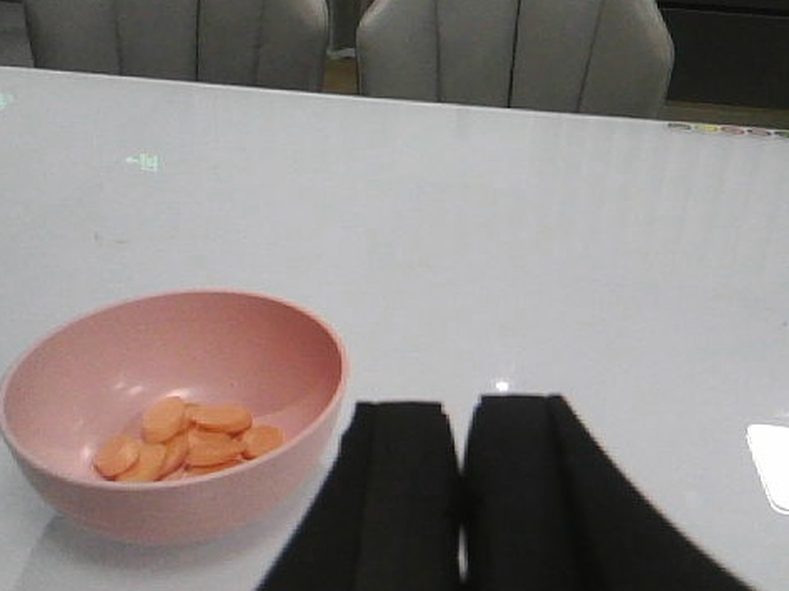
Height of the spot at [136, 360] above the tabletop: 3cm.
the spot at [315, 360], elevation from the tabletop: 4cm.
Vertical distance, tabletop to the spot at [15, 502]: 0cm.
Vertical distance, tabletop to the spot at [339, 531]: 19cm.
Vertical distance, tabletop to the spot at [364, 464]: 19cm.
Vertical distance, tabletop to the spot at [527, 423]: 19cm.
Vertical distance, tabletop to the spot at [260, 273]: 0cm.
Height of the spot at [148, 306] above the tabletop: 5cm.
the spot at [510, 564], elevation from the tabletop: 19cm.
